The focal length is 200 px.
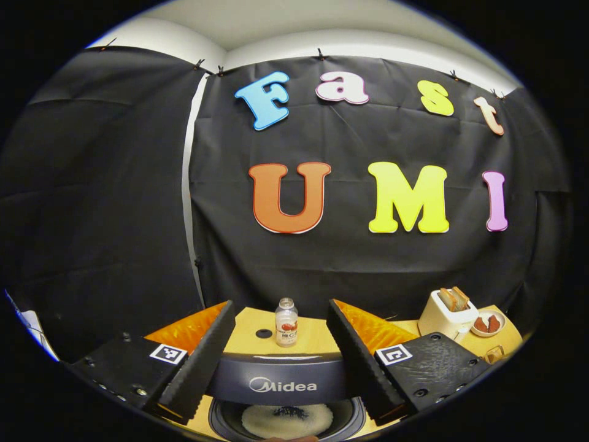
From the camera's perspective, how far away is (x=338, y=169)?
0.644 m

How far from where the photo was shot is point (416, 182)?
589 mm

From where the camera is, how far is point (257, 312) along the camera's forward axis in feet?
2.166

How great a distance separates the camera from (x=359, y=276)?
650 millimetres

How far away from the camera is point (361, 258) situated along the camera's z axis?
647 mm

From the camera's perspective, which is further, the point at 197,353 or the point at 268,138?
the point at 268,138

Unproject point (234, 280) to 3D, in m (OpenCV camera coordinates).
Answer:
(-0.245, 0.276, 0.746)

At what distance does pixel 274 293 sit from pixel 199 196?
0.536 m

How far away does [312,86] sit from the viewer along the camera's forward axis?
2.068 ft

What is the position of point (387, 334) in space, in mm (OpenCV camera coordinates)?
(54, 73, 85)

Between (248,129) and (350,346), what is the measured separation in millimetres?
819

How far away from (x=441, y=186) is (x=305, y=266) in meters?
0.617

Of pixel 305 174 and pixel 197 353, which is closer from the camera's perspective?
pixel 197 353

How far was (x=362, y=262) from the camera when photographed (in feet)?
2.119

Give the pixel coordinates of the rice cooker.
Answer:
(280, 383)

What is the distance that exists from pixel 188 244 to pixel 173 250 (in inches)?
3.24

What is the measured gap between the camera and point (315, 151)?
65.7cm

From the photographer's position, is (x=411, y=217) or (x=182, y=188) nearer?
(x=411, y=217)
